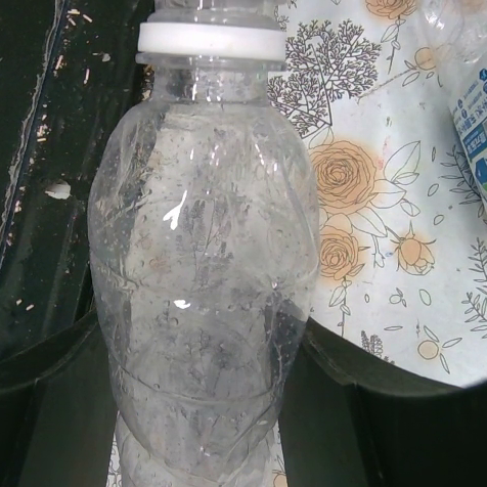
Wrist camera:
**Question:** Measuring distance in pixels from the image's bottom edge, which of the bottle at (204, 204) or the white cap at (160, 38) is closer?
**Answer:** The bottle

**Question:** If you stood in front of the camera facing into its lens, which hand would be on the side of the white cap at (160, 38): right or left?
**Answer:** Right

